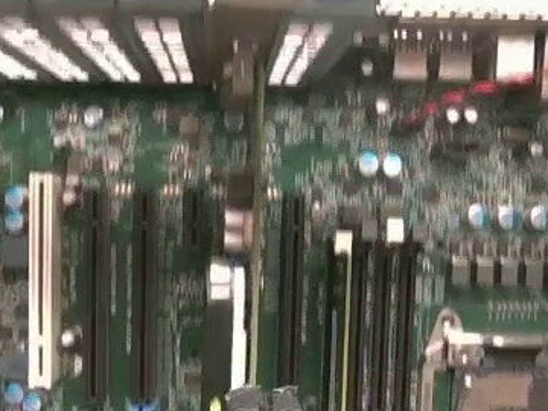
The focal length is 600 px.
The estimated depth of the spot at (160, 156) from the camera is 25 cm.
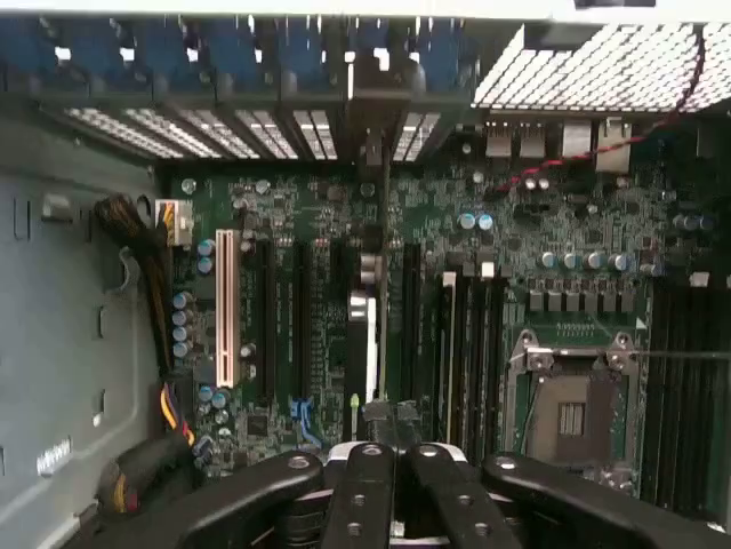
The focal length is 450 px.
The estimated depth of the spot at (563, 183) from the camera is 25 cm.
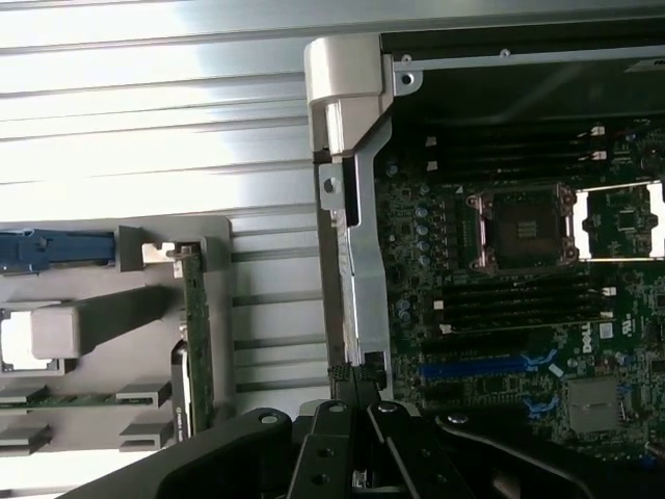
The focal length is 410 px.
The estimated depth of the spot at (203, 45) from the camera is 36 cm.
